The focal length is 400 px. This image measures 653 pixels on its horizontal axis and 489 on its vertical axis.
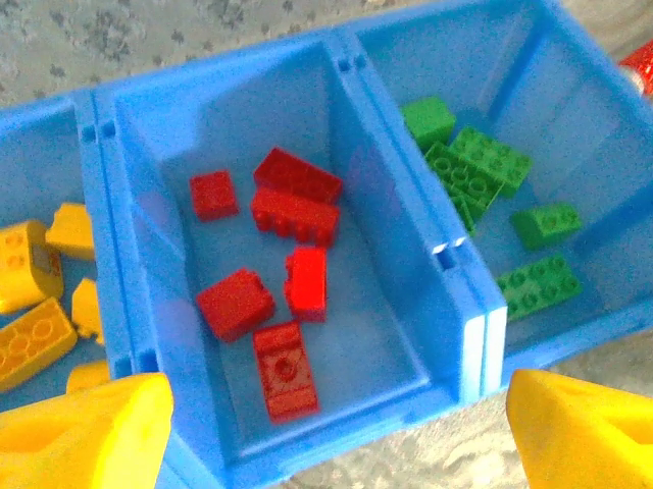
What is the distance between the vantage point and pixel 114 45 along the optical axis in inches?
14.53

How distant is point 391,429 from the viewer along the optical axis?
0.702 ft

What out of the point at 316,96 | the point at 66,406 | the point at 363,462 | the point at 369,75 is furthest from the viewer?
the point at 316,96

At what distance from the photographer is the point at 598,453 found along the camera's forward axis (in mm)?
62

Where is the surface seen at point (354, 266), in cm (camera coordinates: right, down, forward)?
(1.7, 1.6, 30.4)

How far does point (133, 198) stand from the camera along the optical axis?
8.25 inches

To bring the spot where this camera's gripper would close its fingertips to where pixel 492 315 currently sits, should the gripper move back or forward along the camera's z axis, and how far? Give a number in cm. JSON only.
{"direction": "forward", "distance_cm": 8.7}

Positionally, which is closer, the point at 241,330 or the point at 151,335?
the point at 151,335

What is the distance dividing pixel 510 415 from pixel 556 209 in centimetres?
24.5

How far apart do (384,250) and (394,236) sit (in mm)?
32

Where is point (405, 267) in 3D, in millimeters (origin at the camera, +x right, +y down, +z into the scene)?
(43, 13, 233)

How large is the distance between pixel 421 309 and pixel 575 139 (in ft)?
0.524

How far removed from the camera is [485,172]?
1.027 feet

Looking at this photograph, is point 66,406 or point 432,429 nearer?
point 66,406

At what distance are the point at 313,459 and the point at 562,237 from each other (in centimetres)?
23.5

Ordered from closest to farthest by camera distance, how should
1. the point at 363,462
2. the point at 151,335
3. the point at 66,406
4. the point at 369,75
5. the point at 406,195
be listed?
the point at 66,406 < the point at 151,335 < the point at 406,195 < the point at 369,75 < the point at 363,462

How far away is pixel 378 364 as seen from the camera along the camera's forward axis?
27.6 centimetres

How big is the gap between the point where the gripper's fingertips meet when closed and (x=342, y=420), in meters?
0.186

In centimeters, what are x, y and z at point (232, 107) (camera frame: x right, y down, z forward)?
(-6.5, -9.0, 26.2)

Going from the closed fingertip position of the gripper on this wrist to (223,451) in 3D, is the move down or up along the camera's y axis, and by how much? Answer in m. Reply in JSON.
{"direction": "down", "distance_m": 0.077}

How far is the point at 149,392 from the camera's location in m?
0.084

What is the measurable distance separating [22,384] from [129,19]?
312 mm

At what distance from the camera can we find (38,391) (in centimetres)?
26.8

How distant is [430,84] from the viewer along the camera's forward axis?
12.24 inches

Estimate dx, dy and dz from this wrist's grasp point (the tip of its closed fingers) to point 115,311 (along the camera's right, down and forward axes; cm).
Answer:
(-9.9, -0.5, 8.7)

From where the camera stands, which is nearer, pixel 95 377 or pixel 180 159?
pixel 95 377

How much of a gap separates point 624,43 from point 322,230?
0.385 meters
